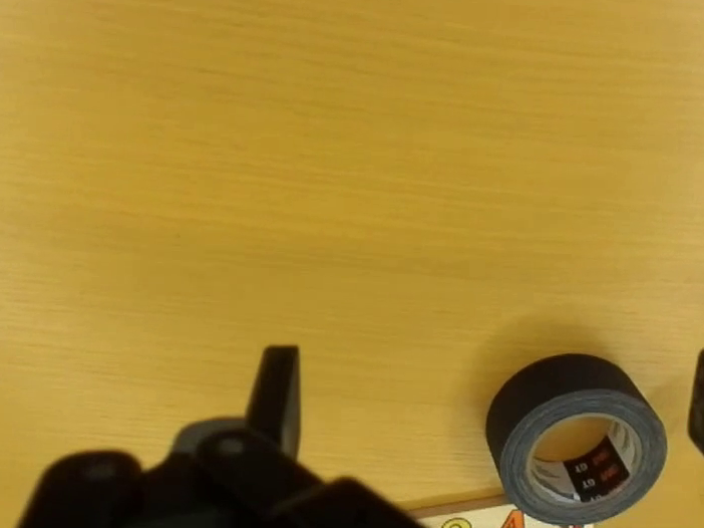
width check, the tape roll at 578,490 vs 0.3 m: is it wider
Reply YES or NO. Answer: NO
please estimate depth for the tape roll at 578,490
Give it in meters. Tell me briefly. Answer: Maybe 0.547 m.
